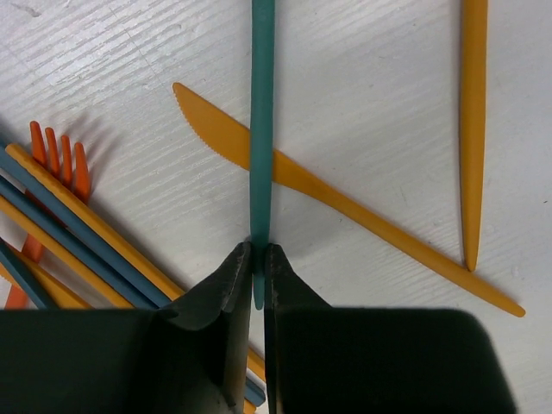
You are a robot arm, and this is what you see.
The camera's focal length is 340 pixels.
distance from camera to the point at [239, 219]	14.3 cm
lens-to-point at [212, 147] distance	12.9 cm
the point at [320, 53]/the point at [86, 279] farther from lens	The point at [86, 279]
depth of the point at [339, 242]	14.9 cm
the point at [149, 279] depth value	14.7 cm
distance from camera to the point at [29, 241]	13.6 cm
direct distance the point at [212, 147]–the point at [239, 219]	3.2 cm
